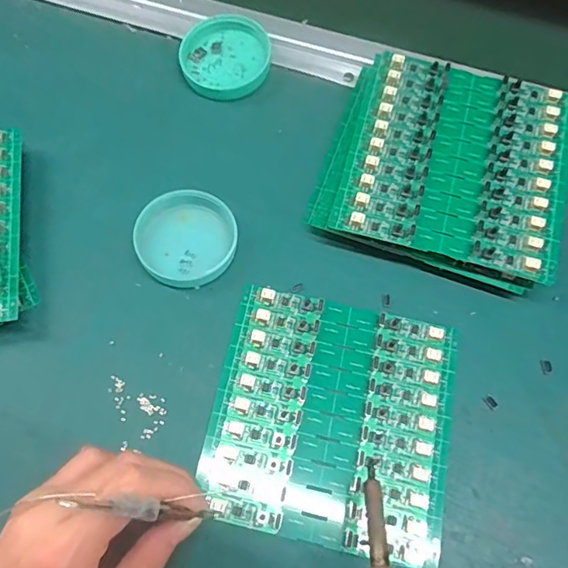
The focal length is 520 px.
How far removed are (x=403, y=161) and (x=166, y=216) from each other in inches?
6.16

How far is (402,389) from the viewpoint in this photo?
30.9 cm

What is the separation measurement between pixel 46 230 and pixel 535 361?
32.1cm

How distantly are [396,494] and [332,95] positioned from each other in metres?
0.280

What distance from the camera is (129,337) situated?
31.1cm

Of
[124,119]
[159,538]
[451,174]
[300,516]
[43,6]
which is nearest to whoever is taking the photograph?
[159,538]

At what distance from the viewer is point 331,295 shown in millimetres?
331

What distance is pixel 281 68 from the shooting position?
40.6cm

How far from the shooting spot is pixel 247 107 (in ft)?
1.288

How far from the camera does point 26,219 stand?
0.340m

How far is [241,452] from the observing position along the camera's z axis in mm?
285

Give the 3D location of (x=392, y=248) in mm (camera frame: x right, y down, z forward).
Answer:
(68, -22, 336)

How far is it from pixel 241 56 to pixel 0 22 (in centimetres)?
19.4

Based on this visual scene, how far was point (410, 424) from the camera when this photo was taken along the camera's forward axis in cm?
30.0

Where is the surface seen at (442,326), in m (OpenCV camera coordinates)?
(0.097, 0.027, 0.327)

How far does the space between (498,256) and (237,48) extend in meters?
0.243

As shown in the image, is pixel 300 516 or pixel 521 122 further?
pixel 521 122

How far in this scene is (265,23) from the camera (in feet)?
1.341

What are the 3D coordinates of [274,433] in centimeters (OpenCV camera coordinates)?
(-0.6, 8.6, 29.2)

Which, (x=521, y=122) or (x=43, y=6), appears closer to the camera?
(x=521, y=122)

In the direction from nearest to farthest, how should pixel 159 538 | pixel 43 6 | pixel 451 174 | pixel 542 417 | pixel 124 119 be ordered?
pixel 159 538
pixel 542 417
pixel 451 174
pixel 124 119
pixel 43 6

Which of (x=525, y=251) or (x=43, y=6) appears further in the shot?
(x=43, y=6)

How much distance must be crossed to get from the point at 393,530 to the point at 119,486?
0.499 feet
